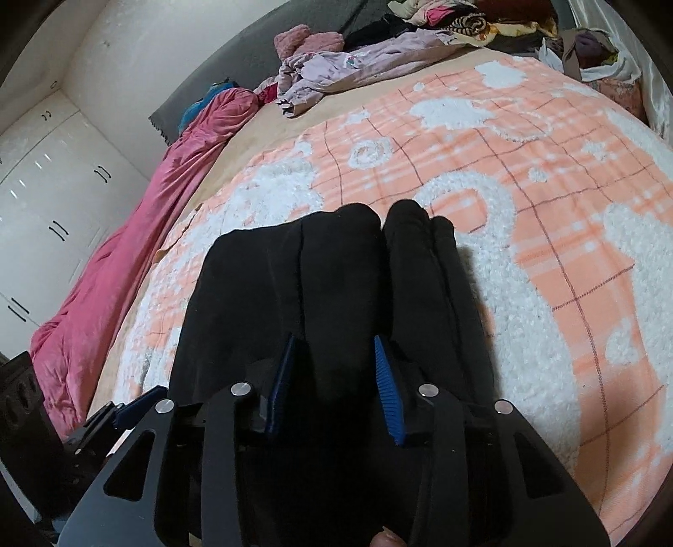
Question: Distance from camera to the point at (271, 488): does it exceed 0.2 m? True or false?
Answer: false

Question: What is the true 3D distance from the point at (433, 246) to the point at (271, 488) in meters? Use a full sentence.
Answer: The point at (271, 488) lies at a distance from the point at (433, 246) of about 0.143 m.

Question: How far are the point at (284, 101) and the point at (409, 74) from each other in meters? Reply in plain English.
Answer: Straight-line distance, the point at (284, 101) to the point at (409, 74): 0.405 m.

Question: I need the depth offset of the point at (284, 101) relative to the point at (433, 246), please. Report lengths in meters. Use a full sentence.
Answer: Compared with the point at (433, 246), the point at (284, 101) is farther from the lens by 0.527 m.

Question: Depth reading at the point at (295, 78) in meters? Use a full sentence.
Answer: Along the camera's viewing axis, the point at (295, 78) is 0.751 m out.

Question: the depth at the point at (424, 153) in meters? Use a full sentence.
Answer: Measured from the camera, the point at (424, 153) is 0.236 m away.

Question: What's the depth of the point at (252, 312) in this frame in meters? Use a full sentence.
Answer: Relative to the camera, the point at (252, 312) sits at a depth of 0.142 m.

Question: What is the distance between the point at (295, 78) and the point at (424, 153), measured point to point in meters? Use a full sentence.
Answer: The segment joining the point at (295, 78) and the point at (424, 153) has a length of 0.834 m.

